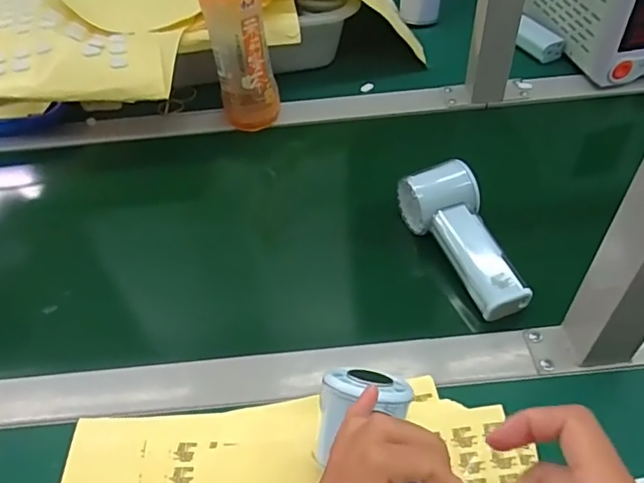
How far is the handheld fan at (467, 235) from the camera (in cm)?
46.8
